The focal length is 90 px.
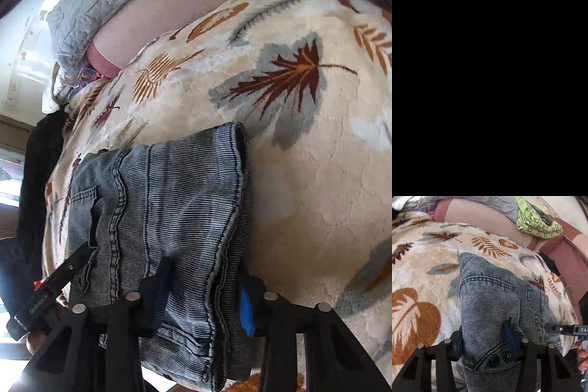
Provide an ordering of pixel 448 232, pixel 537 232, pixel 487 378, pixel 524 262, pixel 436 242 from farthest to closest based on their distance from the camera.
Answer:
pixel 537 232 → pixel 524 262 → pixel 448 232 → pixel 436 242 → pixel 487 378

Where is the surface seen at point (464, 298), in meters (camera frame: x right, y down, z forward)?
(-0.028, 0.005, 0.101)

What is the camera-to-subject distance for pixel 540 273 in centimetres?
36.2

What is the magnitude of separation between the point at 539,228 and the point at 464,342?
26.33 inches

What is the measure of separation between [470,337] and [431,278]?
0.400ft

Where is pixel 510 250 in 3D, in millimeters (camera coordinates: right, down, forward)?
(90, -187, 365)

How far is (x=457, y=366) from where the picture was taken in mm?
82

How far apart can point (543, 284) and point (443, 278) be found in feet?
1.124

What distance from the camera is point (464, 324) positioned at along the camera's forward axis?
0.088 metres

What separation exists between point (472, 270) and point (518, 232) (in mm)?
581

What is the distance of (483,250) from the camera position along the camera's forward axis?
0.877 ft

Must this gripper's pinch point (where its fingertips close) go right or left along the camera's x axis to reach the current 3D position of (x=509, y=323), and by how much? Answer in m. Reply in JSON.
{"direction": "right", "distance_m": 0.030}

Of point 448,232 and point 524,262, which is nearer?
point 448,232

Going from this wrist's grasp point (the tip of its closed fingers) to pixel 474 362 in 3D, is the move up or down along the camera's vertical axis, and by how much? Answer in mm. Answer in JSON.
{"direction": "down", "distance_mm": 21}

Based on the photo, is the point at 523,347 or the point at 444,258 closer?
the point at 523,347

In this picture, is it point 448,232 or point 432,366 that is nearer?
point 432,366

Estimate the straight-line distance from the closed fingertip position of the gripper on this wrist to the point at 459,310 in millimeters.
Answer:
43

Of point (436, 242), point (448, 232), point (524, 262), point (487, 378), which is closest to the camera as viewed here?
point (487, 378)

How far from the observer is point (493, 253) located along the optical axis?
0.918 ft

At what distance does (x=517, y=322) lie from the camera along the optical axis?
111mm

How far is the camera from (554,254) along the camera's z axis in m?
0.636

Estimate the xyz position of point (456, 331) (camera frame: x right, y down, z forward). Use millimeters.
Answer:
(-35, 40, 89)

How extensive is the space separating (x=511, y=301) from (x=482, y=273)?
0.172ft

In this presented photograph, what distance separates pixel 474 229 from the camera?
366 mm

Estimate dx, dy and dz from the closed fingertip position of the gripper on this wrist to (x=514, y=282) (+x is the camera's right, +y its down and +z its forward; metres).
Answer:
(0.046, -0.061, 0.016)

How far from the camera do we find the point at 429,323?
0.317ft

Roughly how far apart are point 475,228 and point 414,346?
510mm
